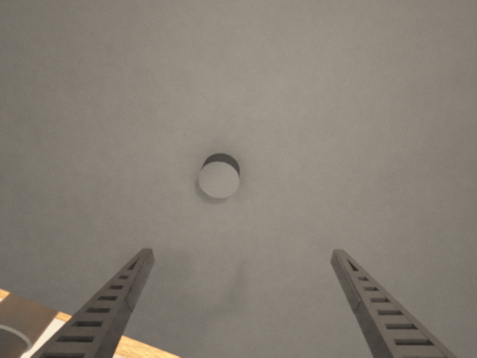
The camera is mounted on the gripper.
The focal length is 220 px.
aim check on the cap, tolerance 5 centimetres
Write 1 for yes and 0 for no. 1
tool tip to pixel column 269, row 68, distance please 15.4 centimetres
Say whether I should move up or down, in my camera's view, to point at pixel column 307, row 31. Up
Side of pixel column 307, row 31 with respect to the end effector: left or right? Right
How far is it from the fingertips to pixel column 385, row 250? 25.0 centimetres
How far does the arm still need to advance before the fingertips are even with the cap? 10.4 centimetres
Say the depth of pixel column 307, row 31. 17.2 centimetres
